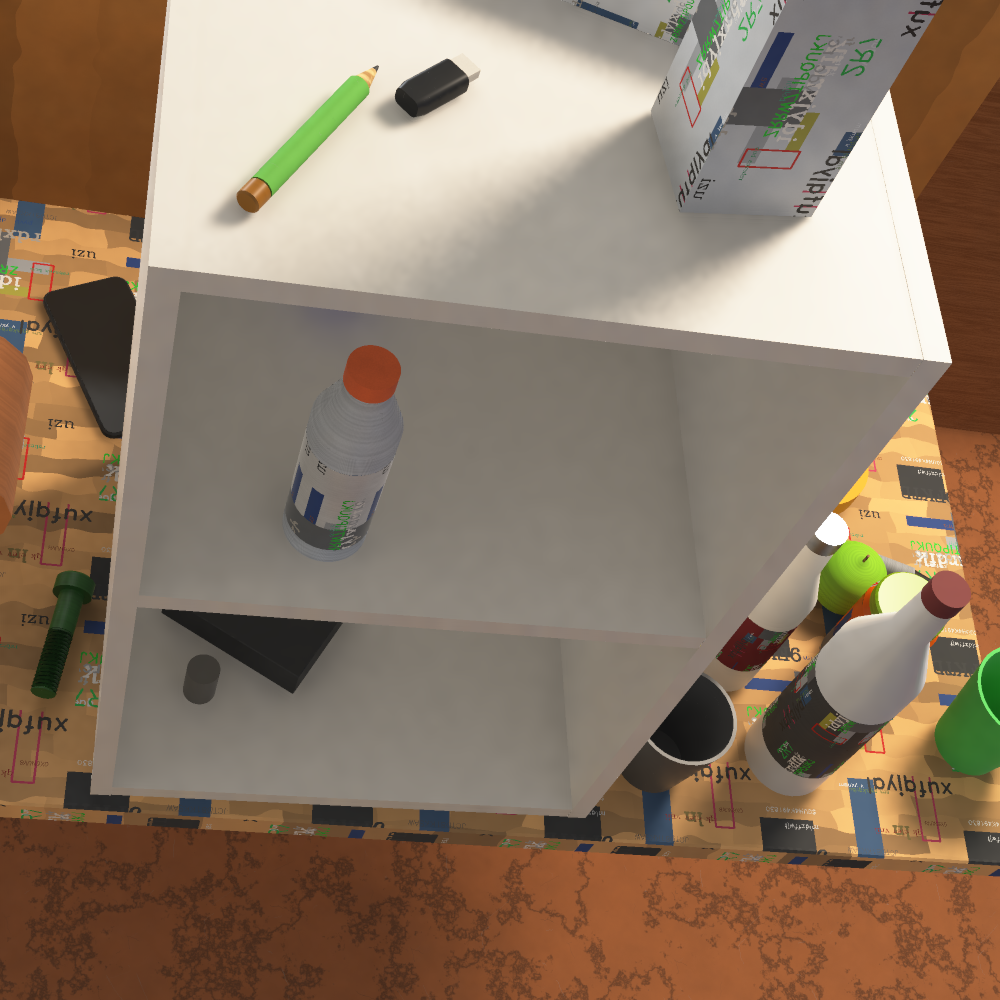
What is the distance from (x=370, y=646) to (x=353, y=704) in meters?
0.054

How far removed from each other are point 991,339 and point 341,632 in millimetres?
1575

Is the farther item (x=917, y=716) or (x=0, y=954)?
(x=0, y=954)

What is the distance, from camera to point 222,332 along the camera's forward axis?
1099 millimetres

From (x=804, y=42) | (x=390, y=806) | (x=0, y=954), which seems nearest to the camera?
(x=804, y=42)

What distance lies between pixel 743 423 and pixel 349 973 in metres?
1.271

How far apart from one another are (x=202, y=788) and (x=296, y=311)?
15.01 inches

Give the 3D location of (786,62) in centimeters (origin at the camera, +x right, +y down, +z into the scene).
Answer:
(12.9, -19.7, 74.4)

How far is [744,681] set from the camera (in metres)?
1.421

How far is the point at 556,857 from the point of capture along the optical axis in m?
2.230

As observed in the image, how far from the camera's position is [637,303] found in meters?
0.787

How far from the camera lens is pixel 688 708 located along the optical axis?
4.458 ft

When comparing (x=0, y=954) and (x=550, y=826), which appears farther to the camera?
(x=0, y=954)

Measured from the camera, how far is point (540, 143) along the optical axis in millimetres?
826

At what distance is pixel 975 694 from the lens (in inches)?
54.17

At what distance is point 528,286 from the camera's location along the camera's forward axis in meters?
0.776

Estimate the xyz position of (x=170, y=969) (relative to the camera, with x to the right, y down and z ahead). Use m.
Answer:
(-0.404, 0.576, 2.029)
